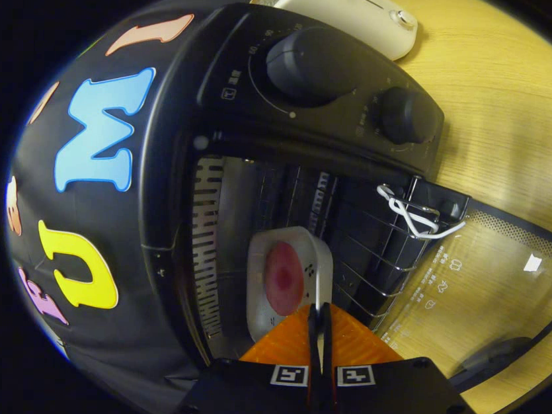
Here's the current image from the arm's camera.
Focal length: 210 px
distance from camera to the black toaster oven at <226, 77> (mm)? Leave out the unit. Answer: 62
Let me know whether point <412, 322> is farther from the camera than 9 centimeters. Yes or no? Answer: Yes.
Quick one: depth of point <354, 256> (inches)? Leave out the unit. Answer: 6.5
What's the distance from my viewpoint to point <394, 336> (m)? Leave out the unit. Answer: 0.148
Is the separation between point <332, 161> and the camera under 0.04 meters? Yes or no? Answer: No.
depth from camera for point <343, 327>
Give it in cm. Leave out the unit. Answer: 9.9
